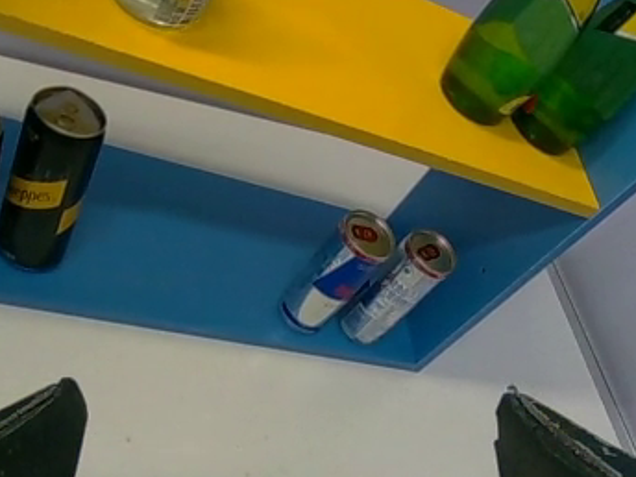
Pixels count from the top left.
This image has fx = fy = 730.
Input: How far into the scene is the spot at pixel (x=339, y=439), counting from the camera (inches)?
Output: 26.0 inches from the camera.
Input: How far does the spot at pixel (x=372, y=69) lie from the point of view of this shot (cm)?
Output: Roughly 53.5 centimeters.
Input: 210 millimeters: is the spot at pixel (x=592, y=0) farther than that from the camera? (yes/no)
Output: Yes
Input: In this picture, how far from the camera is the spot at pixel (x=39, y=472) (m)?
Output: The spot at pixel (x=39, y=472) sits about 0.124 meters away.
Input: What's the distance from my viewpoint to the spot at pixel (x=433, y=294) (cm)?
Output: Depth: 75.1 centimeters.
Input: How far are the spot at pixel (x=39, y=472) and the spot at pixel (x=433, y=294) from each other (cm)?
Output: About 64.9 centimeters.
